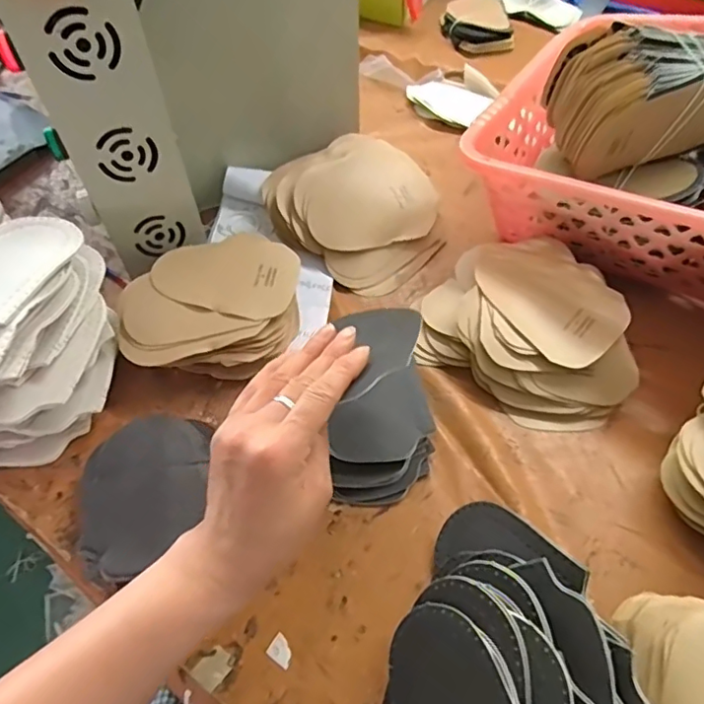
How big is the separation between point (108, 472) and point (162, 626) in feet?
0.534

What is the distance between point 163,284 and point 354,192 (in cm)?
20.9

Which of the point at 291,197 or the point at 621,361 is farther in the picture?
the point at 291,197

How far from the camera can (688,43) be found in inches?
17.19

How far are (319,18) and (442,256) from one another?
0.254m

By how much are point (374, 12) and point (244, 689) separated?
0.931 m

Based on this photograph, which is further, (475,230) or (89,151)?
(475,230)

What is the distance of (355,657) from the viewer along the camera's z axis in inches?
14.75

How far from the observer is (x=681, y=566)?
401 millimetres

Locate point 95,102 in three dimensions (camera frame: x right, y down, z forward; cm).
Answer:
(-19.7, -19.2, 42.5)

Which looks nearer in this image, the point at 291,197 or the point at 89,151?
the point at 89,151

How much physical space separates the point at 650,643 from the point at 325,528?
0.222 metres

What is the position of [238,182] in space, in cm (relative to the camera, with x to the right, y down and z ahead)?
(-12.2, -18.2, 59.5)

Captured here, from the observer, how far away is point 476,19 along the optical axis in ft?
2.804

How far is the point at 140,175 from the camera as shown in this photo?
483 mm

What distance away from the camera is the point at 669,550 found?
409 mm

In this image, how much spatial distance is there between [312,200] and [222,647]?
0.394 m

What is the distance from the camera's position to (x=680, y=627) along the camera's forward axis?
1.022 feet

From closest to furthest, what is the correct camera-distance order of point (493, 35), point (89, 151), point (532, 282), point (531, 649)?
point (531, 649) < point (89, 151) < point (532, 282) < point (493, 35)

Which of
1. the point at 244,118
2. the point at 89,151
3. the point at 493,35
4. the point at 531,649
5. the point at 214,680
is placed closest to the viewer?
the point at 531,649

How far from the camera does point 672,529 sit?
41.7cm

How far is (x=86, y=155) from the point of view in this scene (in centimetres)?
45.5

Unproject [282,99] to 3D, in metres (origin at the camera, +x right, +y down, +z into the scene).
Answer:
(-0.071, -0.257, 0.564)
